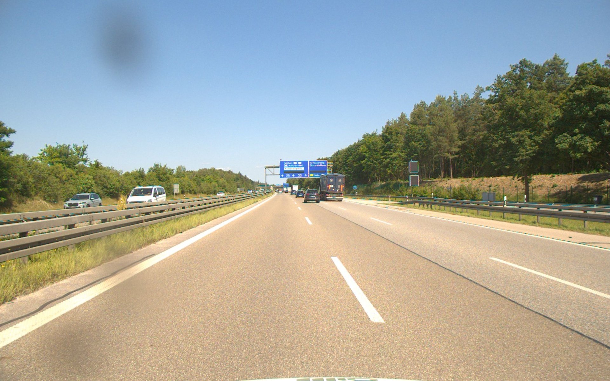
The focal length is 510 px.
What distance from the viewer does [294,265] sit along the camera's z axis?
10334 mm

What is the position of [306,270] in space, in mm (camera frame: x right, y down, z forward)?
(-59, 1509, 9818)

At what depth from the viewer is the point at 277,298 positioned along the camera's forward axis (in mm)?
7176

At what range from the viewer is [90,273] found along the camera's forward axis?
9.12 metres

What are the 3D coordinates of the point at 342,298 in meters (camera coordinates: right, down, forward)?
(0.45, 1.50, 7.25)

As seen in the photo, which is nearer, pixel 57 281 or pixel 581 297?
pixel 581 297

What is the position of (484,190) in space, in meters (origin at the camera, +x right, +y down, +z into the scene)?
(25.83, 0.49, 75.90)

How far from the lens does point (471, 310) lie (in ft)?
21.8

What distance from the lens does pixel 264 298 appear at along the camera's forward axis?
7232 millimetres

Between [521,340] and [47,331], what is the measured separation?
4.98 meters

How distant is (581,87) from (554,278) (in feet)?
163

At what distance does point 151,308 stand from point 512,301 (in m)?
4.90

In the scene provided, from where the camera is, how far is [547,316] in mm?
6313

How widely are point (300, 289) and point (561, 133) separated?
5054cm

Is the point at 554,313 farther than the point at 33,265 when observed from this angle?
No

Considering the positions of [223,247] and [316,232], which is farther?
[316,232]

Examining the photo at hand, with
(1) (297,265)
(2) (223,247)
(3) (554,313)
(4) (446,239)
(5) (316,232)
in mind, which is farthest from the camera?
(5) (316,232)

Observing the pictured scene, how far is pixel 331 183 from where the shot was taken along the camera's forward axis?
7203cm

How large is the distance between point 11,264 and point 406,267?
22.5ft

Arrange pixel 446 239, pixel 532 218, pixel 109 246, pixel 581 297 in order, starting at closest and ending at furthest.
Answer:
1. pixel 581 297
2. pixel 109 246
3. pixel 446 239
4. pixel 532 218

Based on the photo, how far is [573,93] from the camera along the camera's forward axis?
50610 millimetres

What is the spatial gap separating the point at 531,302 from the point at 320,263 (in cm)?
462

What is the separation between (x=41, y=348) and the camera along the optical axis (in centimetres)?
488
